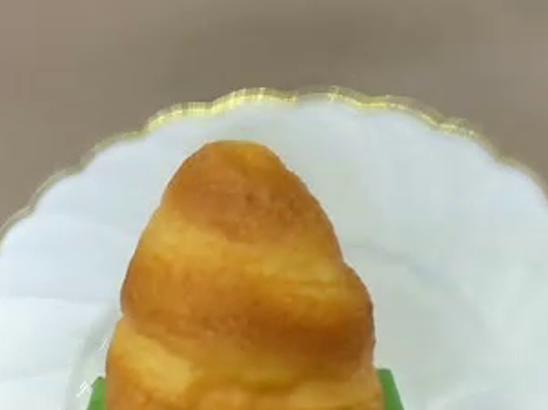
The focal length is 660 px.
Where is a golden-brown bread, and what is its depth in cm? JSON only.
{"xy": [246, 365], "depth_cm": 10.7}
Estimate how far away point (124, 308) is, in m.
0.120
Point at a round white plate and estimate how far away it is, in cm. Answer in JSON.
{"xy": [503, 310], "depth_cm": 17.5}
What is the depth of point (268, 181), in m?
0.110
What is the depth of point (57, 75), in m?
0.183
